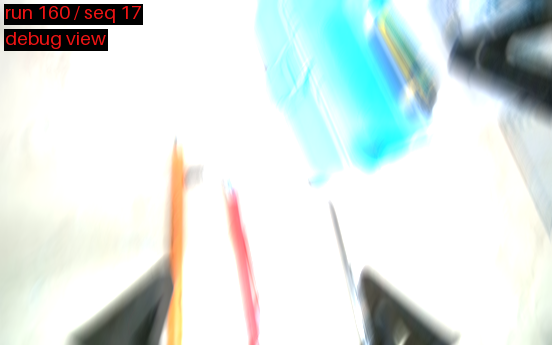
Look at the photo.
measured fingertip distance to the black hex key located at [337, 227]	0.166 m
